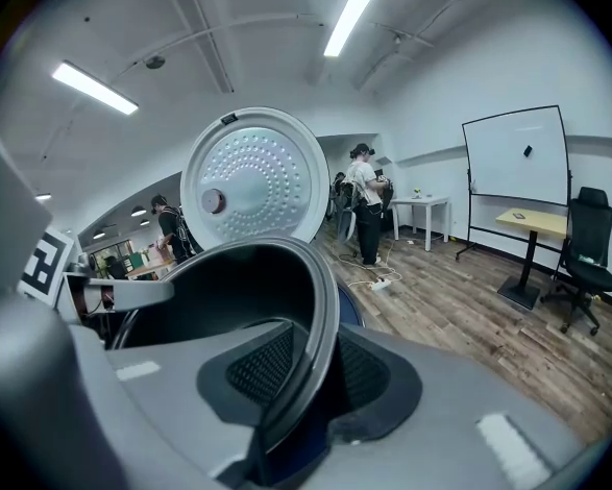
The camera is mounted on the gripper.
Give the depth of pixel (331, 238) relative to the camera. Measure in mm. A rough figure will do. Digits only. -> 3660
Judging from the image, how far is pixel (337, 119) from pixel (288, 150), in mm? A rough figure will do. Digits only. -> 3137
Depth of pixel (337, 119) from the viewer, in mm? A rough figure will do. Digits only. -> 2418
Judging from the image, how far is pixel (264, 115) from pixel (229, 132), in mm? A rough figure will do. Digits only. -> 69
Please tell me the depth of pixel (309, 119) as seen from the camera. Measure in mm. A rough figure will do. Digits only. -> 2373
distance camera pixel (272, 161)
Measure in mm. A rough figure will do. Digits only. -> 231
